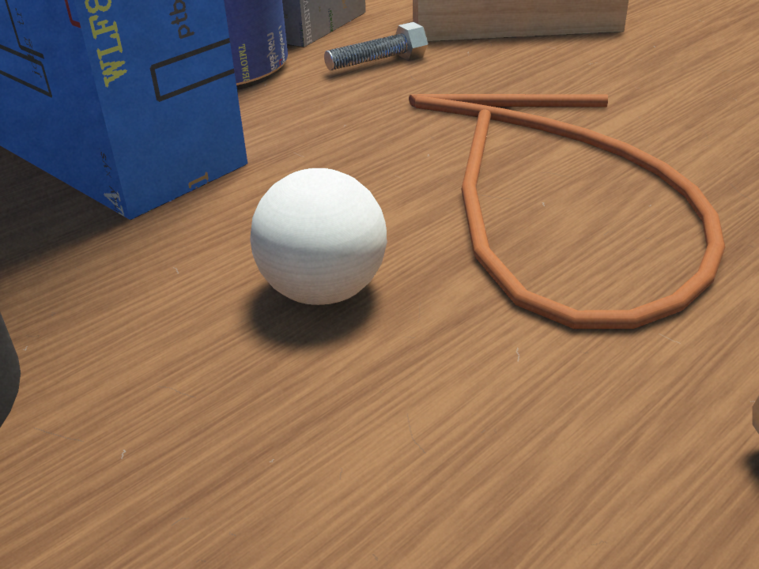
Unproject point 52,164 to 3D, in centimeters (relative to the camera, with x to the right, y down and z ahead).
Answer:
(-12.6, -4.6, 30.9)

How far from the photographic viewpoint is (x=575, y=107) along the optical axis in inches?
13.77

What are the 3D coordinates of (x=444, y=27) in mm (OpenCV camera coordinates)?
(34, -136, 421)

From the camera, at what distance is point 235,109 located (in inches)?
11.85

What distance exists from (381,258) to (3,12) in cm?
16.3

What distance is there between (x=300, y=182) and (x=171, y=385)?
65 millimetres

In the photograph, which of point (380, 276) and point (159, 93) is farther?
point (159, 93)

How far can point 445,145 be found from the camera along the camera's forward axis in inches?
12.79

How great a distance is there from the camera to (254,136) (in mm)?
338

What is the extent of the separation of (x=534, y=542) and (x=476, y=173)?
0.157m

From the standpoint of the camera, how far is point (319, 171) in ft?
0.742

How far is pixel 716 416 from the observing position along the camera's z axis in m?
0.197

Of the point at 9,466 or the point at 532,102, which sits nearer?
the point at 9,466

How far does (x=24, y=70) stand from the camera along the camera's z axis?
0.938 ft

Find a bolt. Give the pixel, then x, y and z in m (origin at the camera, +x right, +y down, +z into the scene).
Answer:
(383, 48), at (0.002, -0.116, 0.392)

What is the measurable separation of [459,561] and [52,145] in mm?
222

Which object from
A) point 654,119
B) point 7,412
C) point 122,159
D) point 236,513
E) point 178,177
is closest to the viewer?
point 236,513

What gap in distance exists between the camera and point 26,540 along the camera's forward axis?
0.175 metres
